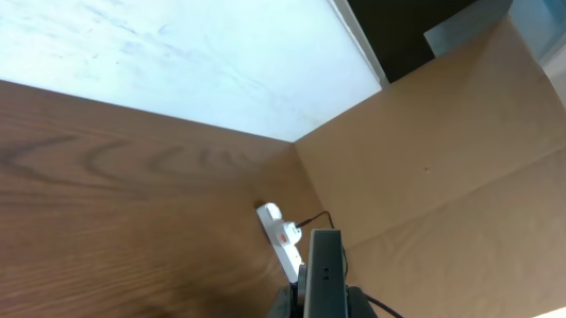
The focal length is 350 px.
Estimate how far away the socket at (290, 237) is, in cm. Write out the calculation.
Real size ≈ 7.0 cm
Edges: (273, 246), (301, 232)
Apparent size = √((301 - 273)² + (246 - 232)²) = 31 px
Depth = focal length × real size / apparent size = 350 × 7.0 / 31 = 79.0 cm
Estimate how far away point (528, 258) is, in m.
0.984
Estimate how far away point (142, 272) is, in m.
0.442
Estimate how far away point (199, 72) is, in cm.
56.5
